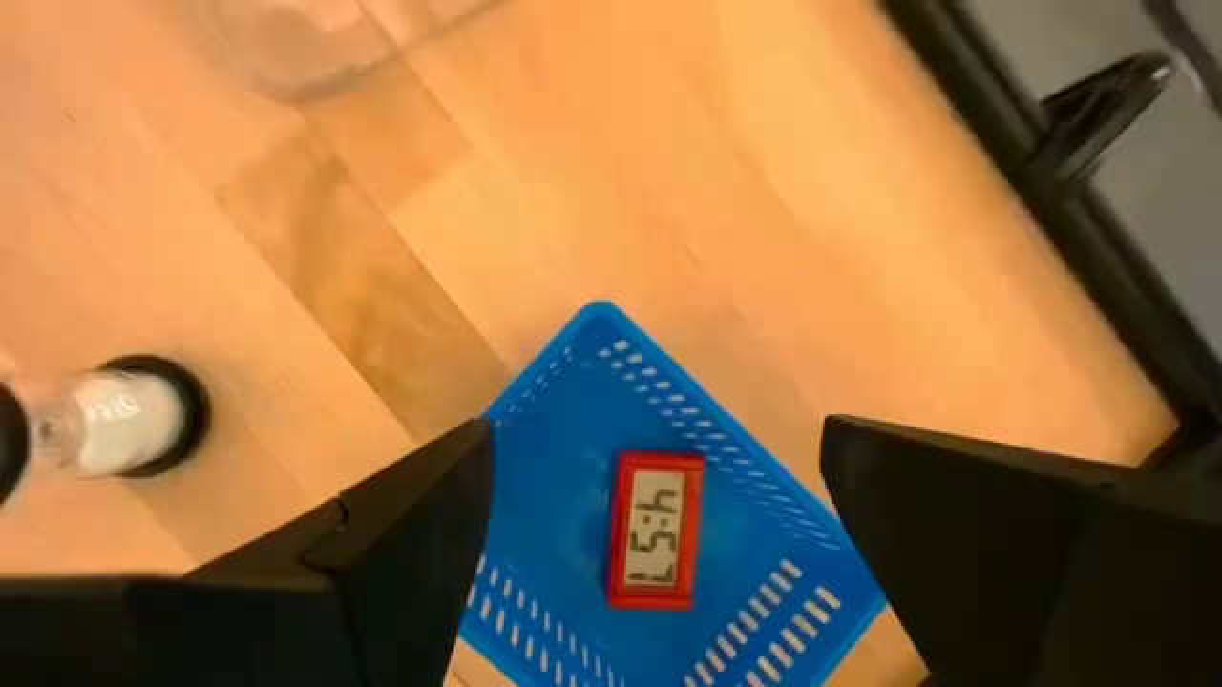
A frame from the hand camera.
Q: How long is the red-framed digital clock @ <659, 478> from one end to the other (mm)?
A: Around 62mm long.
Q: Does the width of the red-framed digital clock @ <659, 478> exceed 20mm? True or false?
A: True
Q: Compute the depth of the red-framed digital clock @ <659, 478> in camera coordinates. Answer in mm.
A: That's 254mm.
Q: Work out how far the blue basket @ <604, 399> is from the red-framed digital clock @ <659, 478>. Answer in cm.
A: Estimated: 4.0cm.
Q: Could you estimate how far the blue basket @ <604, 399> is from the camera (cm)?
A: Looks like 26.4cm.
